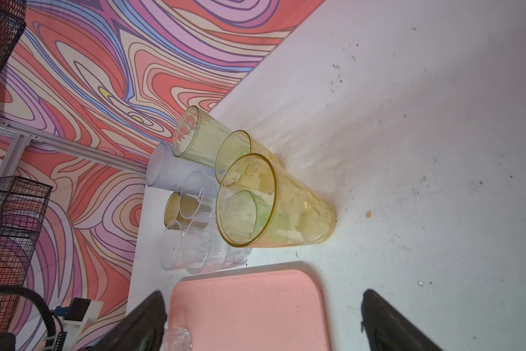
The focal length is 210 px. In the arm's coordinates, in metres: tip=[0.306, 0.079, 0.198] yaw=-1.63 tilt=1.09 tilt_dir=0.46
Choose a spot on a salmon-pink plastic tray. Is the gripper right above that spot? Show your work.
Salmon-pink plastic tray: pixel (251, 318)
Spot straight below the gripper: (376, 288)
Error right in the picture: about -0.187 m
Error up in the picture: about -0.042 m
Picture right, in the arm's axes = (cos(yaw), sin(yaw)) = (cos(-1.63), sin(-1.63)) = (-0.059, -0.998)
Picture up, in the arm's axes = (-sin(yaw), cos(yaw)) = (0.998, -0.059)
Move = error right * picture right + error up * picture up = -0.187 * (-0.059, -0.998) + (-0.042) * (0.998, -0.059) = (-0.031, 0.189) m
Target = tip + move = (0.306, 0.079) + (-0.031, 0.189) = (0.275, 0.268) m
Distance to move = sqrt((-0.031)^2 + 0.189^2) = 0.192 m
Lined up (within 0.02 m)? 0.192 >= 0.02, so no
